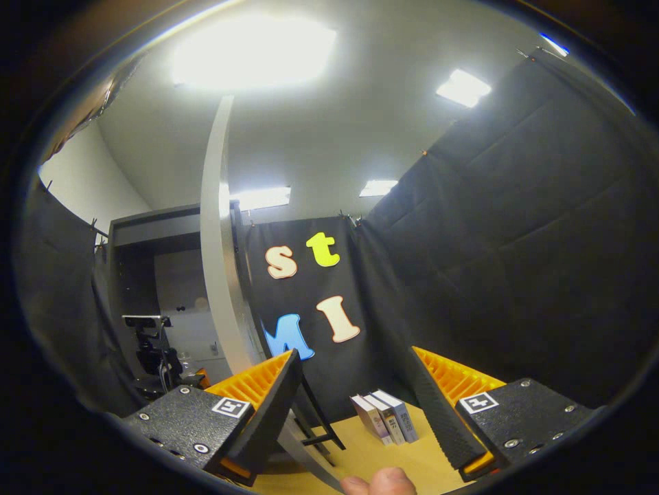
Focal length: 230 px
- Which one is more in the foreground, the surface at (506, 166) or the surface at (417, 293)?
- the surface at (506, 166)
- is the surface at (319, 344) closer than 50 centimetres to the camera
- nope
- Depth to the surface at (449, 141), please.
- about 69.7 centimetres
- Could you check which is nearer to the camera, the surface at (269, 377) or the surface at (414, 266)?
- the surface at (269, 377)
- Find the depth of the surface at (409, 309).
- about 101.7 centimetres
